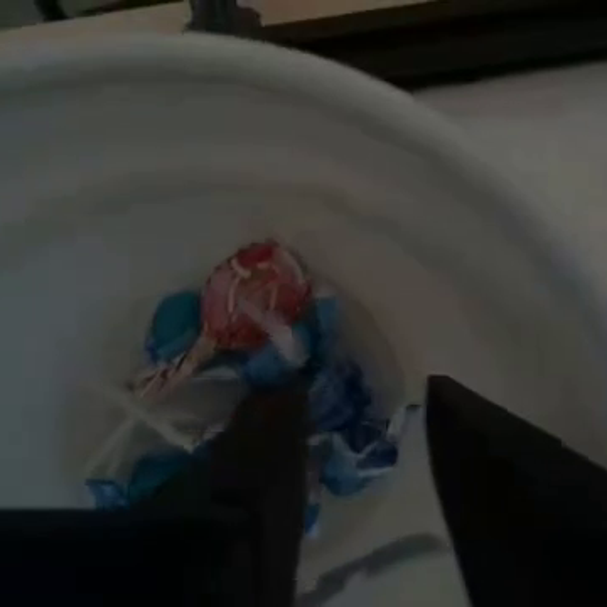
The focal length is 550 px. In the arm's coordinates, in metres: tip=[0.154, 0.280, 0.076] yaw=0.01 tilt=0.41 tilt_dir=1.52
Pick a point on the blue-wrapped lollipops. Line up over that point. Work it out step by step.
Blue-wrapped lollipops: pixel (327, 410)
Where the gripper would land: (351, 381)
Gap right in the picture ≈ -0.007 m
Gap up in the picture ≈ -0.008 m
Picture right, in the arm's axes = (cos(yaw), sin(yaw)) = (cos(0.01), sin(0.01)) = (1.000, 0.010)
Picture up, in the arm's axes = (-sin(yaw), cos(yaw)) = (-0.010, 1.000)
Move = gap right × picture right + gap up × picture up = -0.007 × (1.000, 0.010) + (-0.008) × (-0.010, 1.000) = (-0.007, -0.008) m
New position = tip + move = (0.154, 0.280) + (-0.007, -0.008) = (0.147, 0.272) m
Distance to move = √((-0.007)² + (-0.008)²) = 0.011 m
Lined up before the move (within 0.02 m)? 0.011 < 0.02, so yes
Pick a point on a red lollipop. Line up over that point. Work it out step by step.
Red lollipop: pixel (255, 294)
Where the gripper would land: (351, 381)
Gap right in the picture ≈ -0.028 m
Gap up in the picture ≈ 0.025 m
Picture right, in the arm's axes = (cos(yaw), sin(yaw)) = (cos(0.01), sin(0.01)) = (1.000, 0.010)
Picture up, in the arm's axes = (-sin(yaw), cos(yaw)) = (-0.010, 1.000)
Move = gap right × picture right + gap up × picture up = -0.028 × (1.000, 0.010) + 0.025 × (-0.010, 1.000) = (-0.028, 0.025) m
New position = tip + move = (0.154, 0.280) + (-0.028, 0.025) = (0.126, 0.305) m
Distance to move = √((-0.028)² + 0.025²) = 0.038 m
Lined up before the move (within 0.02 m)? 0.038 ≥ 0.02, so no
